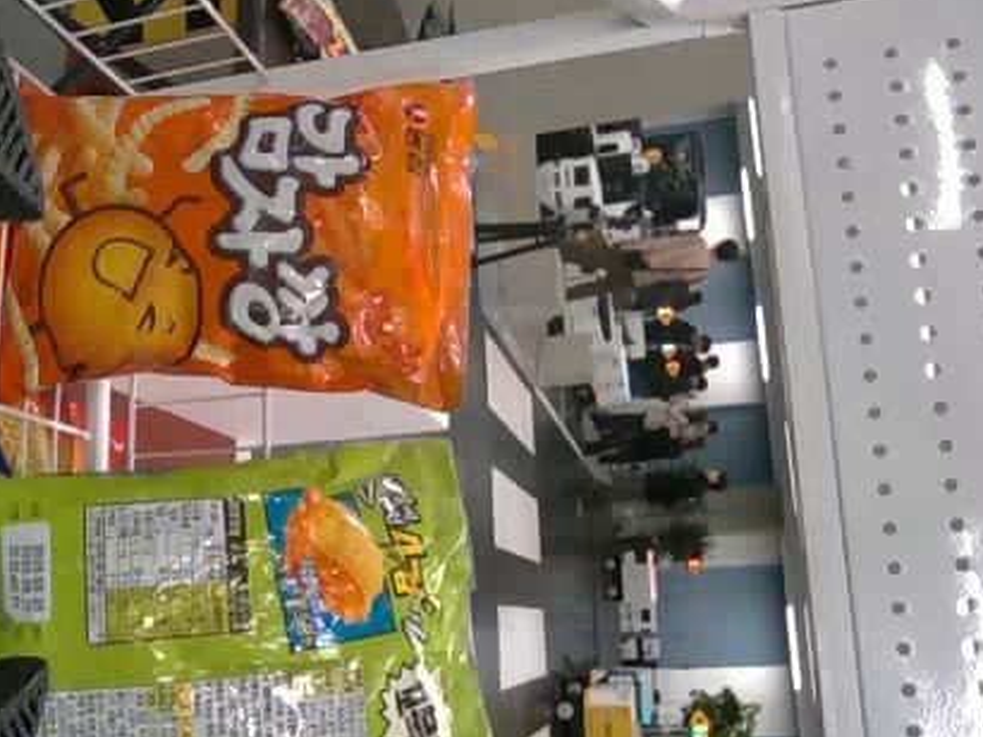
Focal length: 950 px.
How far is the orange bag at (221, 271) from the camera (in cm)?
44.6
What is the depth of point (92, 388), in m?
0.487
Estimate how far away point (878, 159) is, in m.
0.404
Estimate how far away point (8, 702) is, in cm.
14.6
